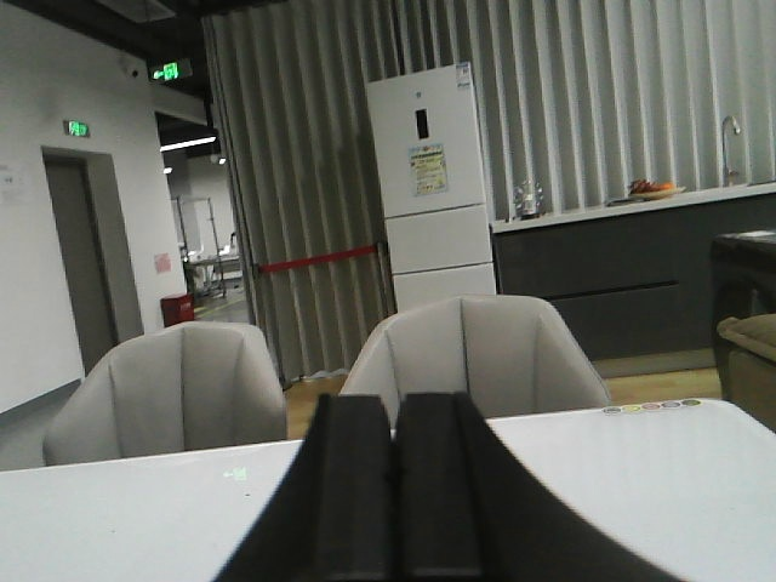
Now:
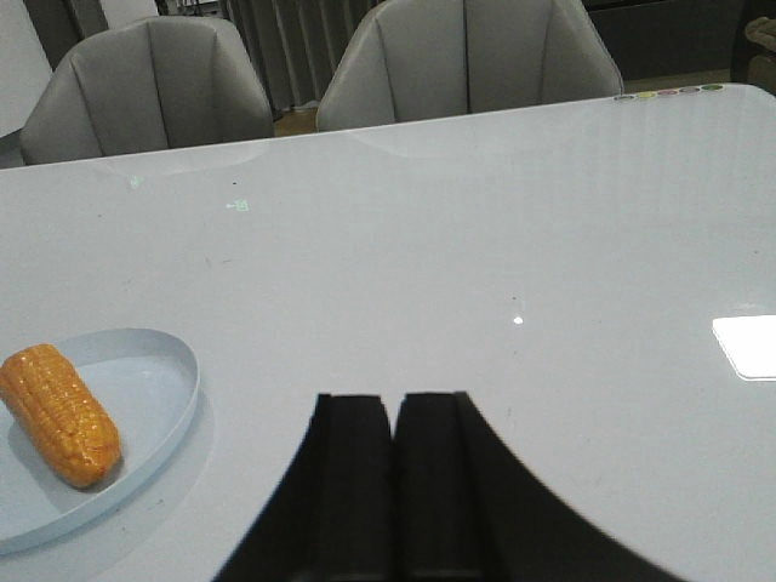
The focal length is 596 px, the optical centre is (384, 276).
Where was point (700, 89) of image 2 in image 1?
[680, 403]
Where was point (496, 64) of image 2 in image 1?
[493, 370]
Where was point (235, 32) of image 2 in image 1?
[261, 335]
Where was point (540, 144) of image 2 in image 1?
[539, 459]
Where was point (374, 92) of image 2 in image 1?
[382, 393]
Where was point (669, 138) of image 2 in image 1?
[658, 459]
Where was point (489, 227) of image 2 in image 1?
hidden
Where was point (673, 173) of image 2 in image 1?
[666, 500]
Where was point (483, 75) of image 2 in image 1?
[481, 379]
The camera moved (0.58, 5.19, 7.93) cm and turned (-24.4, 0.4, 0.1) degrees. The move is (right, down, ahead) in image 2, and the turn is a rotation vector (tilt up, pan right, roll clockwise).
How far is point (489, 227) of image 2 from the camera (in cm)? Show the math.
Match in image 1: hidden, so can't triangulate
Estimated depth ≈ 54.6 cm
